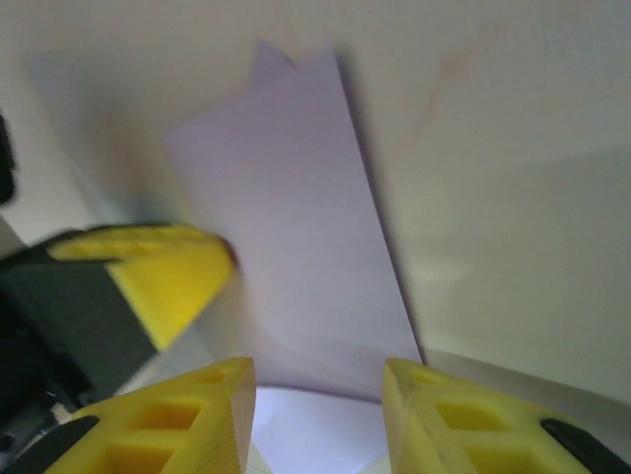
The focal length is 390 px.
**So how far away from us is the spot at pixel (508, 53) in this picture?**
6.7 cm

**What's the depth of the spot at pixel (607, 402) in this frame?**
7.9 cm

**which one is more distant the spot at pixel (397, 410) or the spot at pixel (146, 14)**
the spot at pixel (146, 14)

